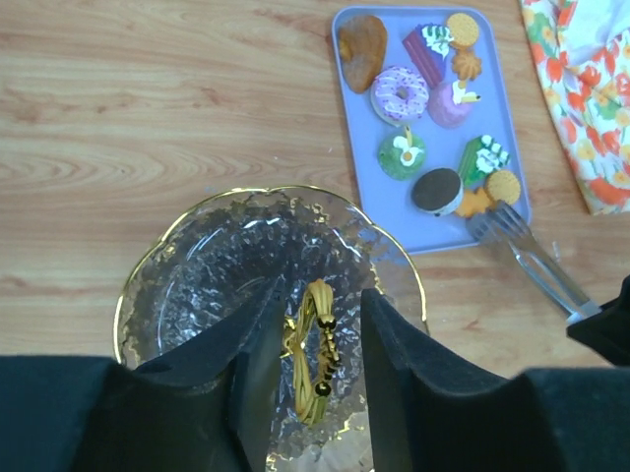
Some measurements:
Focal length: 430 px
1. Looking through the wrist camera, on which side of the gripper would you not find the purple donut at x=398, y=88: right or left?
left
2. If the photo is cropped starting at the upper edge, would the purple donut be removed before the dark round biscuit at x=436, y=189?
yes
